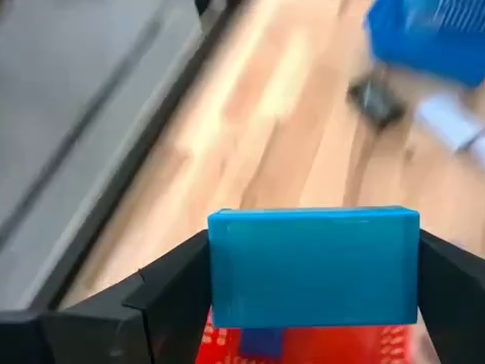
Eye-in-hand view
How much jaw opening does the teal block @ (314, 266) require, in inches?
1.3
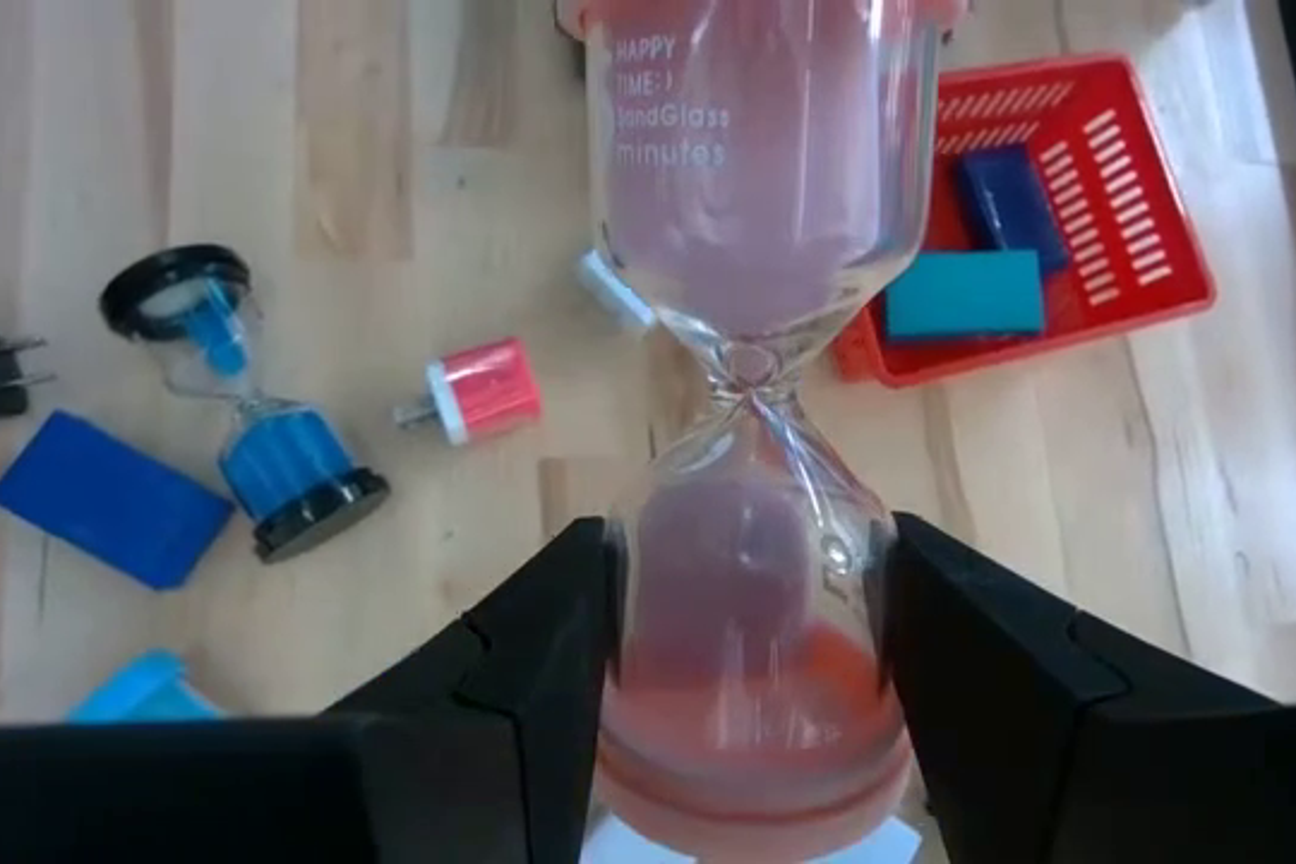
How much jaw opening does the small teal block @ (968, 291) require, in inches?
1.4
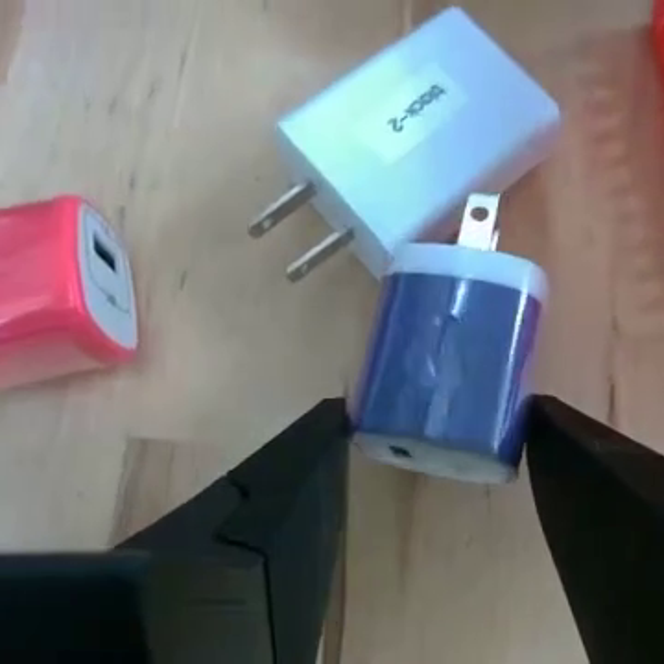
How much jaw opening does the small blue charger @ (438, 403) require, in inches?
1.0
